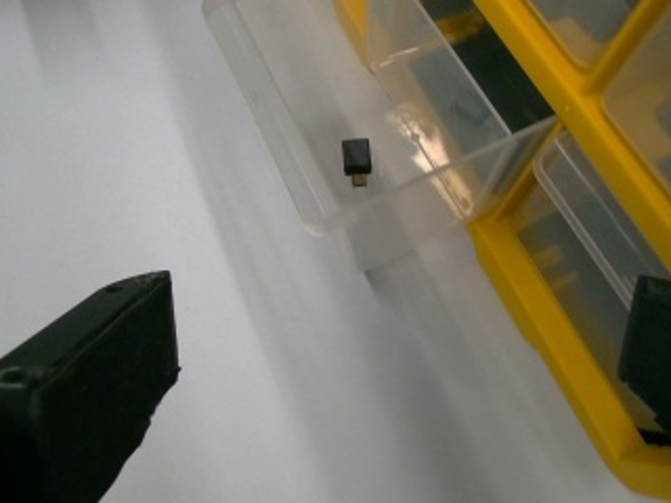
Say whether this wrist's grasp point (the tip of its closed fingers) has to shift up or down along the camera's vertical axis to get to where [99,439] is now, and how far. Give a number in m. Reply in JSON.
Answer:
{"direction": "down", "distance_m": 0.021}

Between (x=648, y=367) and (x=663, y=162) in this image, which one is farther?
(x=663, y=162)

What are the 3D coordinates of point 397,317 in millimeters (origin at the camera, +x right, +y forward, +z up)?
(33, 239, -35)

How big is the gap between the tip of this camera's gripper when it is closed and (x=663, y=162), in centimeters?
8.8

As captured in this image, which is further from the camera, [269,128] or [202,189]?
[202,189]

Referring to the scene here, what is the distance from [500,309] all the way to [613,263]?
96mm

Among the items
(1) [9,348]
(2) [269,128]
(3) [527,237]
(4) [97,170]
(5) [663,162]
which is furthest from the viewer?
(4) [97,170]

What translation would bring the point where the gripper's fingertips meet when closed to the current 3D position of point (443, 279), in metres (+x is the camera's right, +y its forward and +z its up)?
(0.046, 0.134, -0.009)

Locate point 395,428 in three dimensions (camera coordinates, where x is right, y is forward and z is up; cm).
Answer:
(2.9, 22.0, -8.6)

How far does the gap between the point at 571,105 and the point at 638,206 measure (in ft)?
0.126

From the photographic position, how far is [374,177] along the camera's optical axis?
0.880ft

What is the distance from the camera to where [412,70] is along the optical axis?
22.5 cm

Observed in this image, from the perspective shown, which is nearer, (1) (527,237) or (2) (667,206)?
(2) (667,206)

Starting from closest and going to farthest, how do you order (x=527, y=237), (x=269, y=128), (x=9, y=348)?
(x=269, y=128)
(x=527, y=237)
(x=9, y=348)

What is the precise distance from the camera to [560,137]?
153 mm

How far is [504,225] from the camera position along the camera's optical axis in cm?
23.0

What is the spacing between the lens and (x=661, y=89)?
121mm

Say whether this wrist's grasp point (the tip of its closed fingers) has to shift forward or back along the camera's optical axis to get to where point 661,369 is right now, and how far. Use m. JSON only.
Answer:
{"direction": "back", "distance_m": 0.035}

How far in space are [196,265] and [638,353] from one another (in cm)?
21.8

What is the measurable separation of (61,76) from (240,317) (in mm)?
208

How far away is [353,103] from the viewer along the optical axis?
288 millimetres

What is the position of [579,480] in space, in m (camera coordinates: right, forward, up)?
(0.115, 0.208, -0.108)

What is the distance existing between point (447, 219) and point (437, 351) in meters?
0.070

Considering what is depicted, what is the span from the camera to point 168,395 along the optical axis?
0.756 feet

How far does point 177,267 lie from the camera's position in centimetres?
25.4

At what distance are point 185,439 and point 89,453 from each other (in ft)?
0.573

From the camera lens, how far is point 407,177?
0.877 feet
